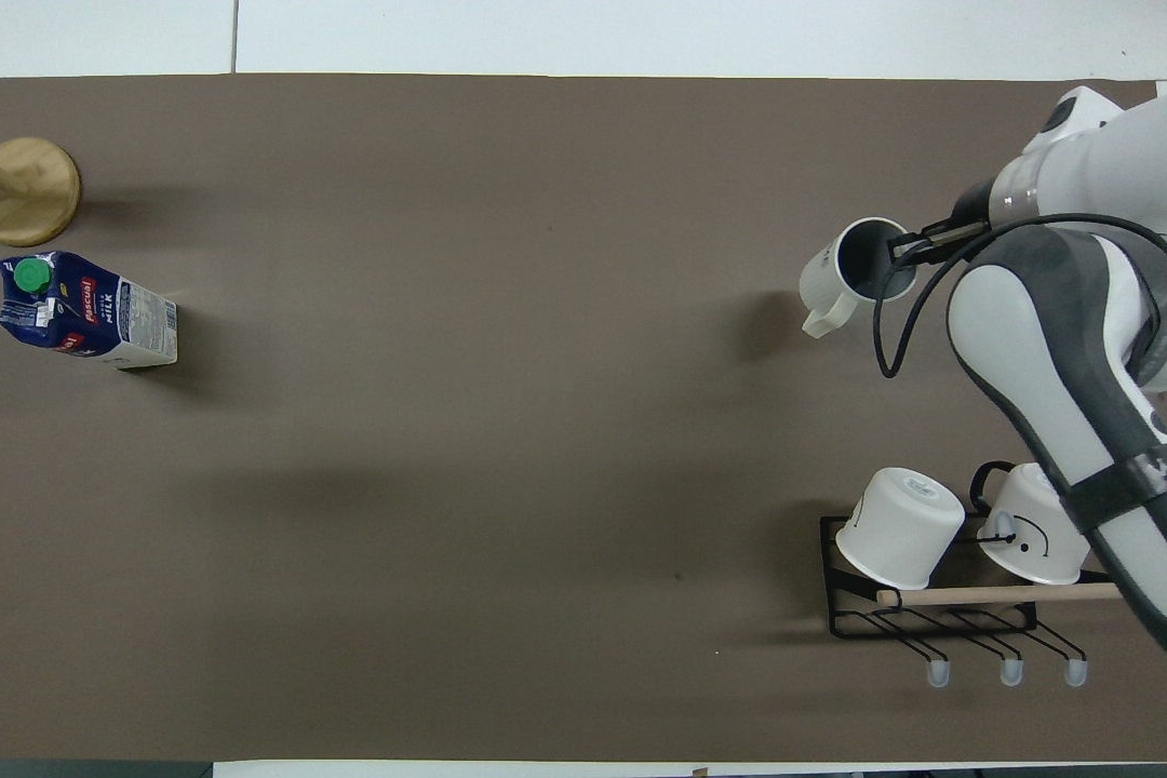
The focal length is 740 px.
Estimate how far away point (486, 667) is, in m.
0.82
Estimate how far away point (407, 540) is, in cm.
83.9
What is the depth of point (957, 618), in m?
0.82
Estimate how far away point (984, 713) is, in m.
0.81
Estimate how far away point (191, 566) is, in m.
0.83
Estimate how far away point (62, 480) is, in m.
0.84
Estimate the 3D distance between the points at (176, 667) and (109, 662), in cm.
7.5
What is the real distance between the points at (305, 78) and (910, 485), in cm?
81.5
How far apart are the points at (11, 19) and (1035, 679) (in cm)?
143.9
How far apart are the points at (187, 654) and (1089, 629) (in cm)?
100.0
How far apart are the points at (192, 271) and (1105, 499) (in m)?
0.88
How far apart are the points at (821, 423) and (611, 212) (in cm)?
34.6
